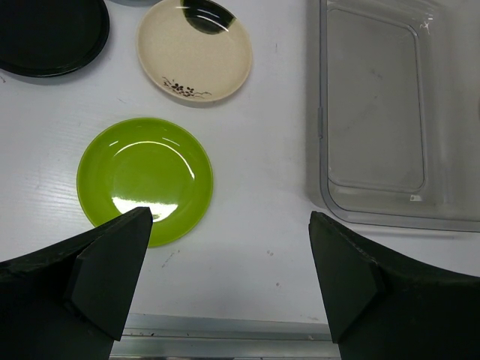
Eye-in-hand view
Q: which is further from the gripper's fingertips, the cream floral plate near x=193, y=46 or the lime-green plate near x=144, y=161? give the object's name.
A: The cream floral plate
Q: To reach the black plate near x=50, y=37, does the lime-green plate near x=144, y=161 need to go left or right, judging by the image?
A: Left
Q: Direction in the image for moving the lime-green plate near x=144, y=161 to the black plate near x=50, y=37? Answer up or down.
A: Up
